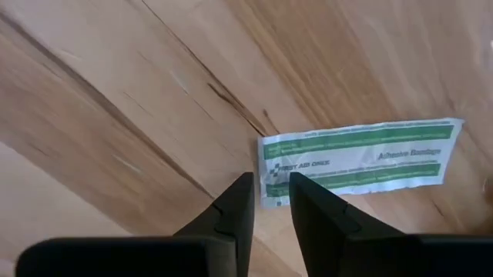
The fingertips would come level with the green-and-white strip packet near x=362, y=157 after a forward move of 2.3 cm.
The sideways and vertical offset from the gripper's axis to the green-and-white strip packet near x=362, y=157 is 4.7 cm to the right and 0.1 cm up.
